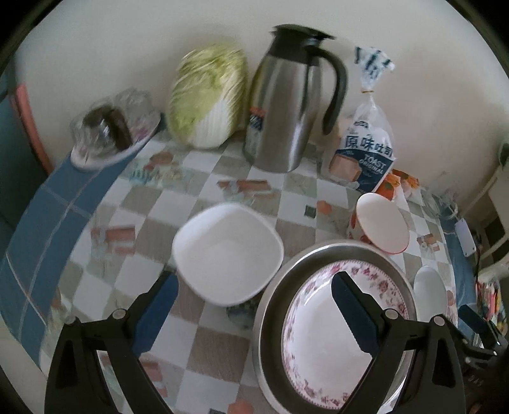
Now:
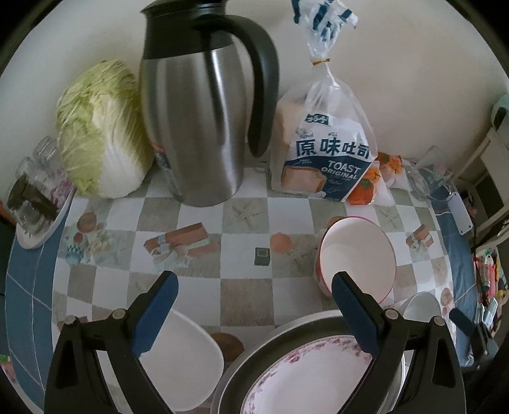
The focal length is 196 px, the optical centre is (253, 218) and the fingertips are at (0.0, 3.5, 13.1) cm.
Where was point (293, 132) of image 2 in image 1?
[345, 129]
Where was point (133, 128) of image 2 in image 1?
[238, 98]
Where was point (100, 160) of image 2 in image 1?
[209, 107]
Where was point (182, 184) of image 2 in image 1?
[261, 148]
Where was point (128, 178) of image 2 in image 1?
[219, 132]
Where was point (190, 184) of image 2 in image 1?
[264, 152]
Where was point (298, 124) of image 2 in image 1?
[349, 125]
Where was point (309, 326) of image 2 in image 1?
[349, 248]
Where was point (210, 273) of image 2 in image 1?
[270, 212]
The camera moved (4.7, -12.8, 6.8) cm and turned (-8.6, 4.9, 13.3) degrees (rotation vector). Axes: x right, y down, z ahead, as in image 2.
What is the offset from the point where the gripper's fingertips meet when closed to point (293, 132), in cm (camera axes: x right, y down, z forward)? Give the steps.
Same point in image 1: (345, 129)
Lens distortion: too large to triangulate
Estimated depth ≈ 20.0 cm
Right of the camera ≈ 4.4 cm
Down from the camera ≈ -9.7 cm
From the fingertips = (right, down, depth) - fingertips = (4.4, -9.7, 20.0) - (0.0, 3.5, 13.1) = (4.4, -13.2, 6.9) cm
Between the fingers? no
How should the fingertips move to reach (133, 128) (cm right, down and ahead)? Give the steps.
Same point in image 1: (238, 98)
Lens distortion: too large to triangulate
Estimated depth ≈ 19.1 cm
Right of the camera ≈ -14.9 cm
Down from the camera ≈ -11.2 cm
From the fingertips = (right, down, depth) - fingertips = (-14.9, -11.2, 19.1) - (0.0, 3.5, 13.1) = (-14.9, -14.7, 6.0) cm
Between the fingers? no
